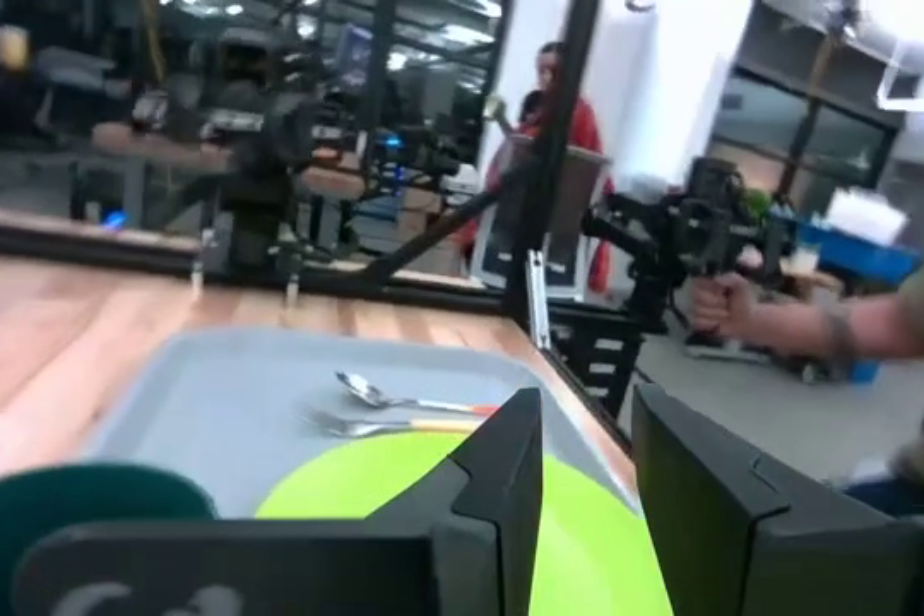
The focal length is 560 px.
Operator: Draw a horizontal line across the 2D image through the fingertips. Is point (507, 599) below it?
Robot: Yes.
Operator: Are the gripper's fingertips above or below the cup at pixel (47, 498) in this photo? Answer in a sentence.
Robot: In the photo, the gripper's fingertips are above the cup at pixel (47, 498).
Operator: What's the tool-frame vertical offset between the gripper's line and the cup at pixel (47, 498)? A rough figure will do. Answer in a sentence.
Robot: In the gripper frame, the vertical correction needed to align with the cup at pixel (47, 498) is 69 millimeters down.
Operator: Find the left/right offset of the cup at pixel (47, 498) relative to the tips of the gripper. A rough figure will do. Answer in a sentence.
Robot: I need to move sideways to line up with the cup at pixel (47, 498), and the move is 179 millimeters left.
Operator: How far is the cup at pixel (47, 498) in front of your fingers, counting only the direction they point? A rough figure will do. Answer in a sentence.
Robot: The forward offset of the cup at pixel (47, 498) from the gripper's fingertips along the approach axis is 59 millimeters.
